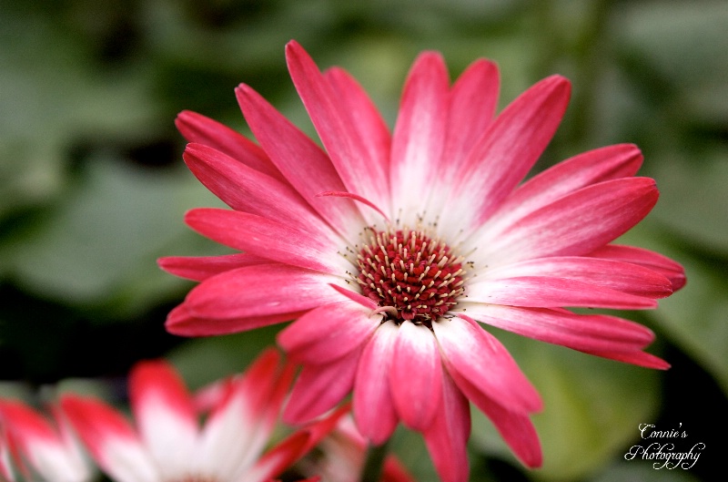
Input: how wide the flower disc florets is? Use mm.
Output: 17 mm
